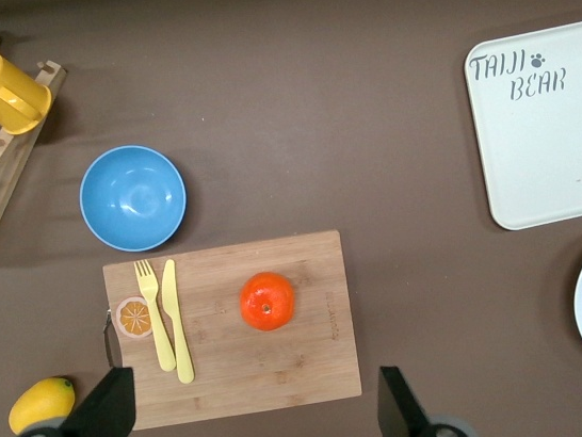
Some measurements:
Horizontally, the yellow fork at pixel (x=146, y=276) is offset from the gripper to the left.
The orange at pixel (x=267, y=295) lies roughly thirty-five centimetres from the fingertips.
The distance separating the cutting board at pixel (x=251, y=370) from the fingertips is forty-four centimetres.
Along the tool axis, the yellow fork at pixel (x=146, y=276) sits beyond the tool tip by forty centimetres.
